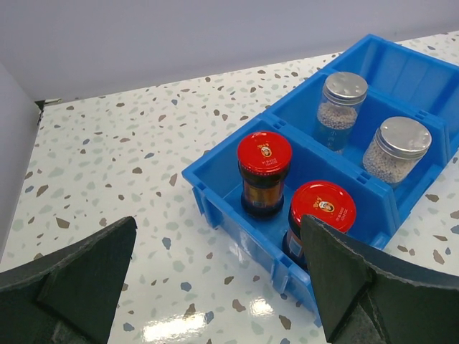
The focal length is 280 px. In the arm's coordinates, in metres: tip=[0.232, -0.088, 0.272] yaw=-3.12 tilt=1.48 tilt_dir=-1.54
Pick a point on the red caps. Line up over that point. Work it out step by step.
Red caps: pixel (264, 154)
Where the gripper would land: (241, 315)
Offset right in the picture ≈ 0.037 m
Offset up in the picture ≈ 0.150 m
Picture right, in the arm's axes = (cos(yaw), sin(yaw)) = (cos(-3.12), sin(-3.12)) = (-1.000, -0.022)
Picture up, in the arm's axes = (-sin(yaw), cos(yaw)) = (0.022, -1.000)
Move = offset right × picture right + offset up × picture up = 0.037 × (-1.000, -0.022) + 0.150 × (0.022, -1.000) = (-0.034, -0.151) m
Target = tip + move = (0.232, -0.088) + (-0.034, -0.151) = (0.198, -0.239) m
Length of the move = √((-0.034)² + (-0.151)²) = 0.155 m
Lined up to begin with (within 0.02 m)? 0.155 ≥ 0.02, so no
